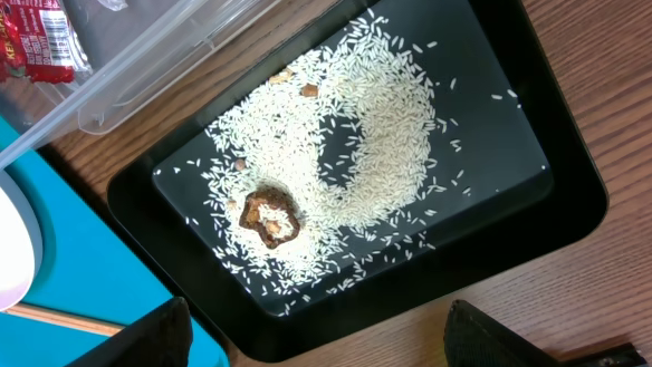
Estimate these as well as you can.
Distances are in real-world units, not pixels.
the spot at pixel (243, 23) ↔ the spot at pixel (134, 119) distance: 11.1 cm
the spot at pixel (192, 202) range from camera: 27.9 cm
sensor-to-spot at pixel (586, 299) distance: 27.9 cm
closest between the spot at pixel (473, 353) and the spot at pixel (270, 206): the spot at pixel (473, 353)
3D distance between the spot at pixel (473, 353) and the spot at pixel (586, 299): 26.6 cm
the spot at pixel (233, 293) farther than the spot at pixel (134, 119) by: 4.2 cm
